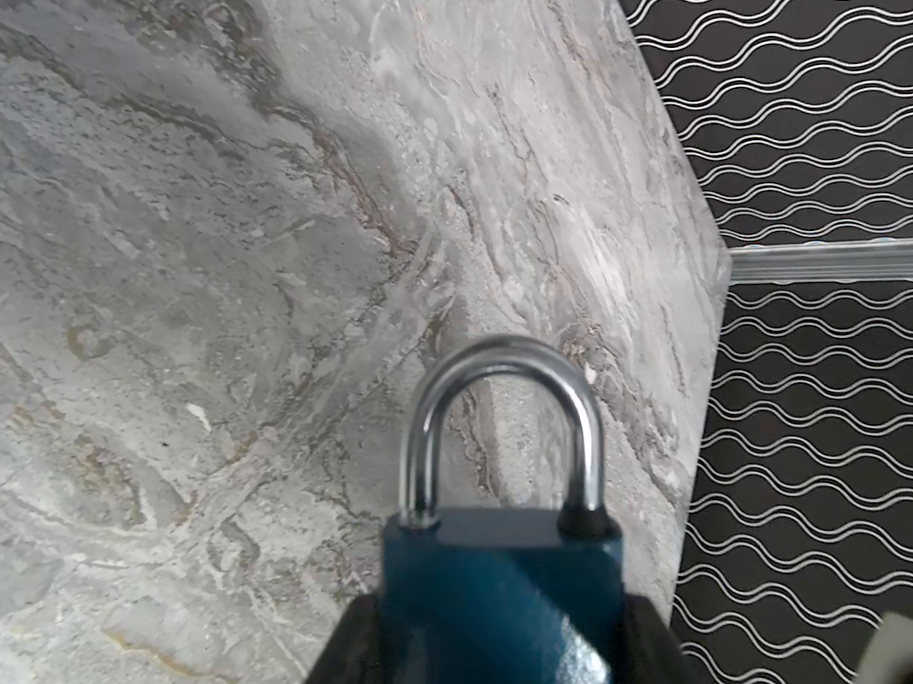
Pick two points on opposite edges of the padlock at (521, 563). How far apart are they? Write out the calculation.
Physical span ≈ 3.6 cm
Edges: (382, 563), (621, 563)
Span in pixels = 621 − 382 = 239 px
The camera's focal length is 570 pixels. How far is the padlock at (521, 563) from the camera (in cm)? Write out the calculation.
Depth = focal length × physical span ÷ span in pixels = 570 × 3.6 ÷ 239 = 8.6 cm
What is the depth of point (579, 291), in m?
0.49
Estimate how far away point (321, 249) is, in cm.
28.9
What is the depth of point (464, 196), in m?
0.38
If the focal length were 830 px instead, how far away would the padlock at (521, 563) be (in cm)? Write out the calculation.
Depth = focal length × physical span ÷ span in pixels = 830 × 3.6 ÷ 239 = 12.5 cm
